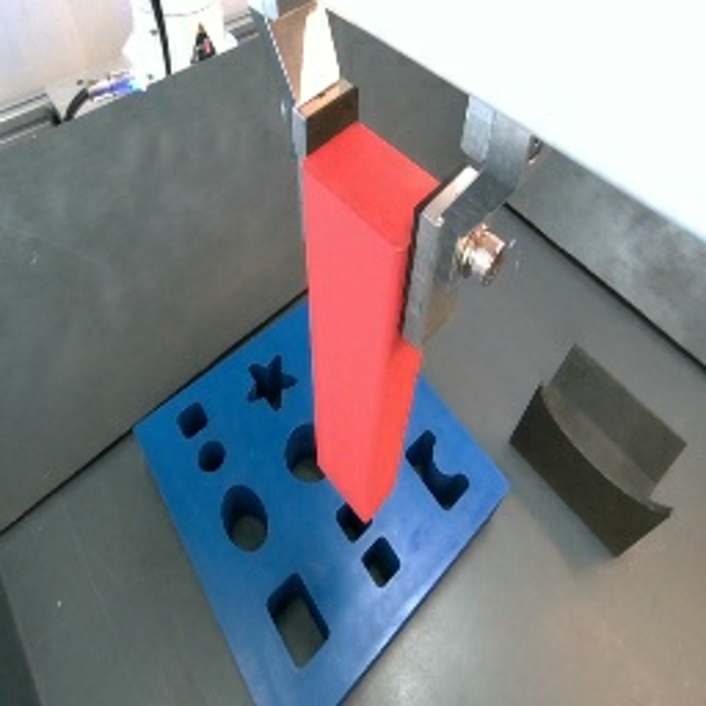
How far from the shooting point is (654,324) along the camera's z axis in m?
0.509

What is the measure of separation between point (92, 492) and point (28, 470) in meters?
0.052

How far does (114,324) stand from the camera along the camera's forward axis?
1.306 feet

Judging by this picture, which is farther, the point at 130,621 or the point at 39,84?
the point at 39,84

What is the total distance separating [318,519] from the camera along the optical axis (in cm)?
33.5

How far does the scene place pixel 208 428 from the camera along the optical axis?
36.6cm

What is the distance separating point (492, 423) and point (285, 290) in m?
0.248

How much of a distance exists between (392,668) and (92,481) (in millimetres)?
291

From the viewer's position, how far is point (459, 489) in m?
0.373

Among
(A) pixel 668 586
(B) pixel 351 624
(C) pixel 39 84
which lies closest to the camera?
(B) pixel 351 624

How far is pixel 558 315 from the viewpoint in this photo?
0.513 metres

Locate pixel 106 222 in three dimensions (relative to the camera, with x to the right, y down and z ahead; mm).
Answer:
(-217, -92, 390)

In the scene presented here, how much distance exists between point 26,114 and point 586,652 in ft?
2.803

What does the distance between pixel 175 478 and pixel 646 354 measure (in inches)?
20.13

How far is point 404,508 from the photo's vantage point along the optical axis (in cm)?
34.3

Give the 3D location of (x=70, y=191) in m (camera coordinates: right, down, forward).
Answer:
(-0.240, -0.108, 0.374)

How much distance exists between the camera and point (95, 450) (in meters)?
0.395

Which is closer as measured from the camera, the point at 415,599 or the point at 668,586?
the point at 415,599

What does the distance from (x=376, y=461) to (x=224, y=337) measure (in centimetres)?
29.7

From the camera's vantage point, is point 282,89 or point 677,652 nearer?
point 282,89

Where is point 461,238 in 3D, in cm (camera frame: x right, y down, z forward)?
(3.1, -2.3, 11.3)

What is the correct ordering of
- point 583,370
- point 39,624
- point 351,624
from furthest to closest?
point 583,370
point 39,624
point 351,624

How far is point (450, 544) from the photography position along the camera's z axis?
33.2 centimetres
